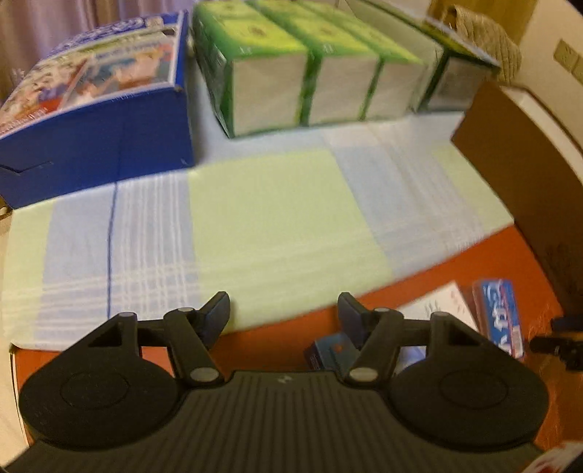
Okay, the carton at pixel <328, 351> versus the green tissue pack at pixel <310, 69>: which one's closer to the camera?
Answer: The carton
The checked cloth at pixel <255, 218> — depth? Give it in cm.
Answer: Approximately 21.8 centimeters
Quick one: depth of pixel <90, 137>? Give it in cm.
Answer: Approximately 16.7 centimeters
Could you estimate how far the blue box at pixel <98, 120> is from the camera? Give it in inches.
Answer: Approximately 6.2 inches
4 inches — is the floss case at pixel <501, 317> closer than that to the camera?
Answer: No
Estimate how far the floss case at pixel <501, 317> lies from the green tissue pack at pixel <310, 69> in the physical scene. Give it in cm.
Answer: Approximately 27.8 centimeters
